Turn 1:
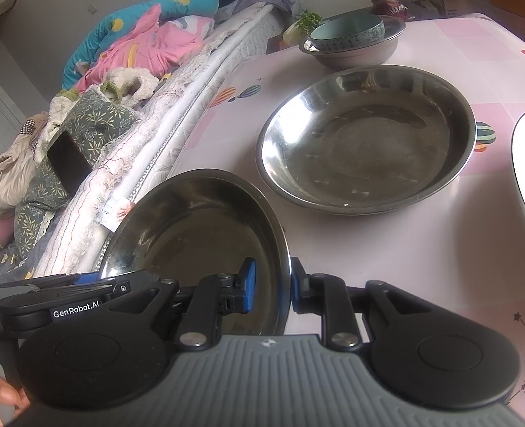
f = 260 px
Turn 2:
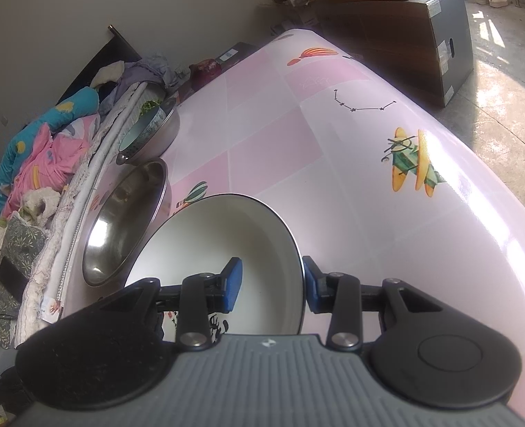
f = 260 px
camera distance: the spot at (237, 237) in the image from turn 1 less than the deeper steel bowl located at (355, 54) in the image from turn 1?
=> Yep
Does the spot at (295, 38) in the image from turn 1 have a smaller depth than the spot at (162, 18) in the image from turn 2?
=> Yep
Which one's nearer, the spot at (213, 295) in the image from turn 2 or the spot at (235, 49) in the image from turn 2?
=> The spot at (213, 295) in the image from turn 2
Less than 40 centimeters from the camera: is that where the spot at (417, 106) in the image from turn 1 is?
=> Yep
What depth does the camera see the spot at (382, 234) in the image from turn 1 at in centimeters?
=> 17 centimeters
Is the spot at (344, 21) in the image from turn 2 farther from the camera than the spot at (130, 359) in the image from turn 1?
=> Yep
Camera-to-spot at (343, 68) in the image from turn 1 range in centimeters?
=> 31 centimeters
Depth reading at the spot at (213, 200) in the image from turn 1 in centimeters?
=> 20 centimeters
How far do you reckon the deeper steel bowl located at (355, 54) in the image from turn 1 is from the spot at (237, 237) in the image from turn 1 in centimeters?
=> 27 centimeters
